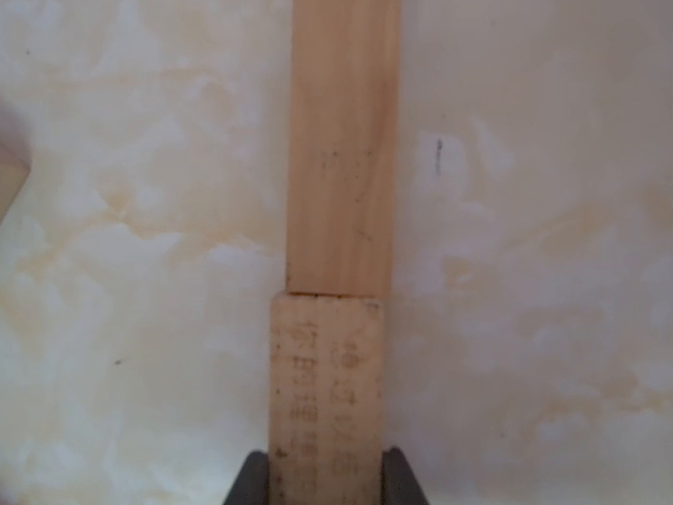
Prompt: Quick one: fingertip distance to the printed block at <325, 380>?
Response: The distance from the fingertips to the printed block at <325, 380> is 0.023 m.

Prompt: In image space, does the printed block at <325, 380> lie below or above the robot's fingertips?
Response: In the picture, the printed block at <325, 380> is above the robot's fingertips.

